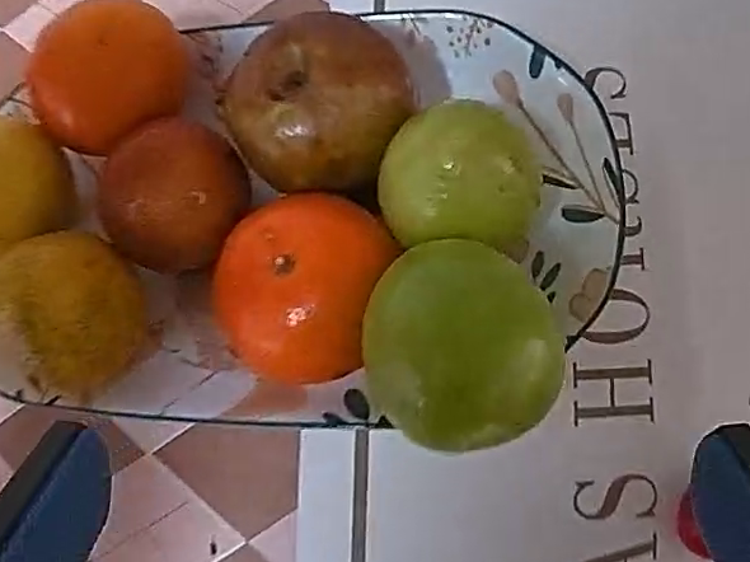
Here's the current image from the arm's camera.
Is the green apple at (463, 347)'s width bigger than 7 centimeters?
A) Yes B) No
B) No
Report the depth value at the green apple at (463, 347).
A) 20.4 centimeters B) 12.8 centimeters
A) 20.4 centimeters
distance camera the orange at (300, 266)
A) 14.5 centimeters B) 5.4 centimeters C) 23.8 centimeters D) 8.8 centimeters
C) 23.8 centimeters
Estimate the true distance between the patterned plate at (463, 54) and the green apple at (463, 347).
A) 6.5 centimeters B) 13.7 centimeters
B) 13.7 centimeters
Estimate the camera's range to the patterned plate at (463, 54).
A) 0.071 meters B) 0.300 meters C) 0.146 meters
B) 0.300 meters
